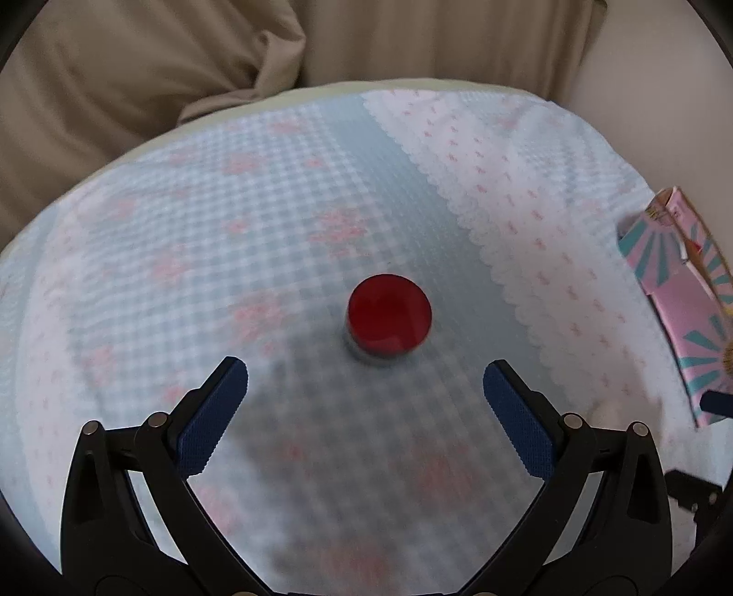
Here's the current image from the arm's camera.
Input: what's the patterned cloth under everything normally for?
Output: Covering a surface
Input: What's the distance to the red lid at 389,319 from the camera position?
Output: Roughly 0.172 m
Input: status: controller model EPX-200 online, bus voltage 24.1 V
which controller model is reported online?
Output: EPX-200
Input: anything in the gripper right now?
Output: No, the jaws are open and empty.
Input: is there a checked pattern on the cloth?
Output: Yes, blue and white checks
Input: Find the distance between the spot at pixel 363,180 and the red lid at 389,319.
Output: Roughly 0.176 m
